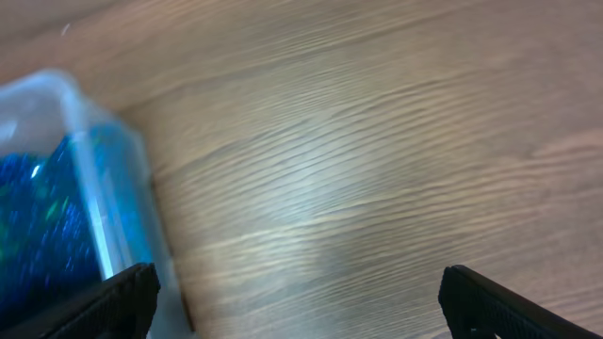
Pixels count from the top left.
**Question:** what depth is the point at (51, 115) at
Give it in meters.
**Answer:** Roughly 0.324 meters.

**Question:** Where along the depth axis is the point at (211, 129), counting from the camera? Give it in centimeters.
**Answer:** Roughly 40.7 centimeters.

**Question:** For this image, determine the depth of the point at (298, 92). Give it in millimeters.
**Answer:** Somewhere near 404 millimeters.

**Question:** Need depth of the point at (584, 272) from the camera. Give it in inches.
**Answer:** About 13.6 inches from the camera.

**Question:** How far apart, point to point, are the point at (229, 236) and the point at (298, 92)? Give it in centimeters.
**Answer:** It's about 20.6 centimeters.

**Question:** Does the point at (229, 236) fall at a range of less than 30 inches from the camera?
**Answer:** yes

